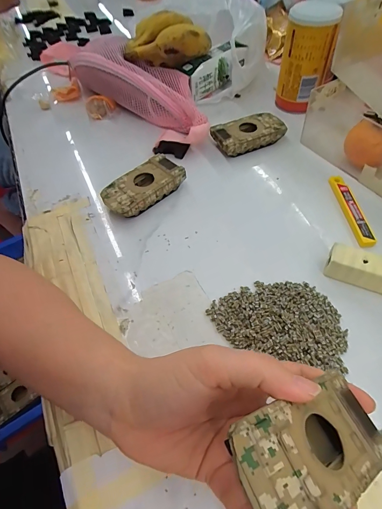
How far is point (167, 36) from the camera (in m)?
0.43
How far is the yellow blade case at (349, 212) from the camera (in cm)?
34.5
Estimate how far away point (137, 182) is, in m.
0.36
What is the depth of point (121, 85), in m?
0.46
